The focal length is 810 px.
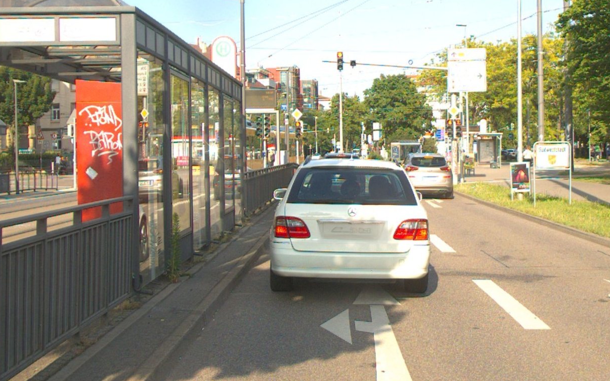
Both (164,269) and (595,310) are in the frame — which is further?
(164,269)

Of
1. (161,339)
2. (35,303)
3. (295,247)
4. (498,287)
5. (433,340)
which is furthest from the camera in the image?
(498,287)

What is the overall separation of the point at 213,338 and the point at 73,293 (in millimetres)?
1544

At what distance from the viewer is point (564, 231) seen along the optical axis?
1680 cm

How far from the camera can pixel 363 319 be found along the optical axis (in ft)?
25.4

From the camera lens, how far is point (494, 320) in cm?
768

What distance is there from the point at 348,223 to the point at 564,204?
48.0 ft

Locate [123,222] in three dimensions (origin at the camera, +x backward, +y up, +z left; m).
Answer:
(-7.02, -0.25, 1.53)

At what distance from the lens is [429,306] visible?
8478 mm

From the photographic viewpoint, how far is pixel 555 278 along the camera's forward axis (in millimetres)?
10316

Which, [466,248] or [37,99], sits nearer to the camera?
[466,248]

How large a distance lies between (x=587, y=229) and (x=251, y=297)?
9.33 metres

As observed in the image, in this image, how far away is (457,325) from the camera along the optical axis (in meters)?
7.52

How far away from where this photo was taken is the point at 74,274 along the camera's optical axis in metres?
5.78

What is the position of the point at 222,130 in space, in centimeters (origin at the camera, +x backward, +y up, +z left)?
(-1293, 91, 130)

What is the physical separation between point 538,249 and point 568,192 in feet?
48.2

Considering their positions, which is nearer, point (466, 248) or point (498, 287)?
point (498, 287)

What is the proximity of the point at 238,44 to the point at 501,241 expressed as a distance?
6.84 metres

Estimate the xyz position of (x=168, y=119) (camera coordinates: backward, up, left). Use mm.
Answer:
(-8785, 731, 1463)

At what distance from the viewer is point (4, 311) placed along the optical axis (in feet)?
15.0

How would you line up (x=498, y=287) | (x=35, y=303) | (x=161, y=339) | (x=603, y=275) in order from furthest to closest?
(x=603, y=275) → (x=498, y=287) → (x=161, y=339) → (x=35, y=303)

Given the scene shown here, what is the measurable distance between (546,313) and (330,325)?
2.23 metres

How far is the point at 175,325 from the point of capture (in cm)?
688
